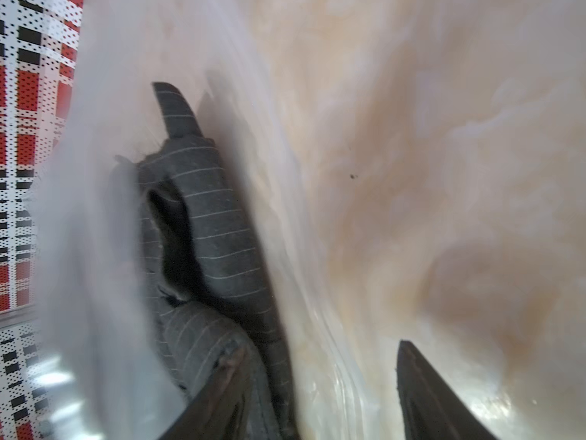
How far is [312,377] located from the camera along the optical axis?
0.151 meters

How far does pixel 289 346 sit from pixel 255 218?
0.255 ft

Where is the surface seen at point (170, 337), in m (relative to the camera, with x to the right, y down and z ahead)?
(-0.075, 0.069, 0.172)

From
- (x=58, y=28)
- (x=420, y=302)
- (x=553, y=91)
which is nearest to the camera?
(x=553, y=91)

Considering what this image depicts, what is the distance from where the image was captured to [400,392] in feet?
0.287

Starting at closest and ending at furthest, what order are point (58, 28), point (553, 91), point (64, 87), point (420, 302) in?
point (553, 91)
point (420, 302)
point (58, 28)
point (64, 87)

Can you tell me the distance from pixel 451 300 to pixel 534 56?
0.278 ft

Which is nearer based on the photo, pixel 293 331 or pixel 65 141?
pixel 293 331

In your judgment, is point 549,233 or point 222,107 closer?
point 549,233

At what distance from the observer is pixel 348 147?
0.124 m

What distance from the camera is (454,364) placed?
9.9 cm

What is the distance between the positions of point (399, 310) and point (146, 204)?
0.530 feet

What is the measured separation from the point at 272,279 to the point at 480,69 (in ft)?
0.467

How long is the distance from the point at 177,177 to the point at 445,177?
0.144m

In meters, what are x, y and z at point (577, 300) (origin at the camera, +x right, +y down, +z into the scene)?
(0.091, 0.024, 0.073)

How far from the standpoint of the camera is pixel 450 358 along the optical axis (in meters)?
0.101

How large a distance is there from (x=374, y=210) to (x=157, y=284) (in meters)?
0.145

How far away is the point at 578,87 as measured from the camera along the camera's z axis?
70 mm

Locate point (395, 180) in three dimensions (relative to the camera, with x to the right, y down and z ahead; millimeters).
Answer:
(46, -16, 110)

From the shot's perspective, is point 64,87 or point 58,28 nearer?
point 58,28

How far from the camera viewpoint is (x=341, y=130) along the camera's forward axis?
0.125 metres

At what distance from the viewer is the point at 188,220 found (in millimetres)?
168

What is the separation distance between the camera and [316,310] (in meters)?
0.145
